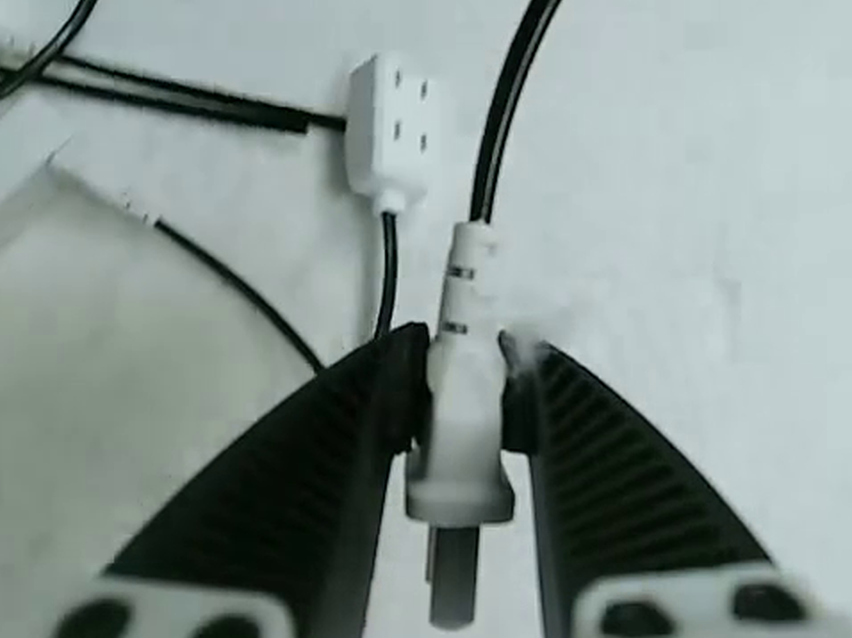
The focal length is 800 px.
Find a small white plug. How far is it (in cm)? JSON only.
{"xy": [391, 106], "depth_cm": 27.6}
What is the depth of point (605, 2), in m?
0.336
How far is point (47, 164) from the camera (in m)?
0.271
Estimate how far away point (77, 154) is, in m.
0.290
